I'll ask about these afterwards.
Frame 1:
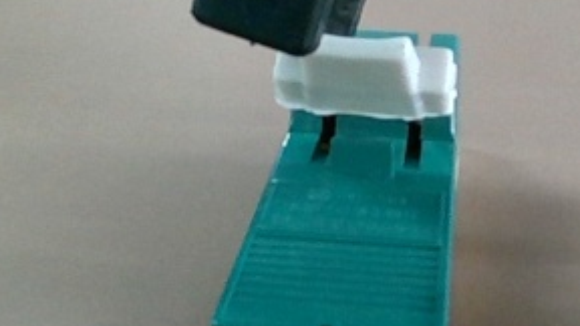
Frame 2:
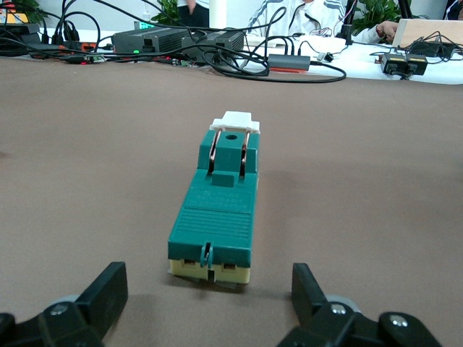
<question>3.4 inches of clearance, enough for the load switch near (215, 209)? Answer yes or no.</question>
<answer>Yes</answer>
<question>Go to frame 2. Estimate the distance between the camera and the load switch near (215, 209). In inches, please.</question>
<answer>About 6.5 inches</answer>
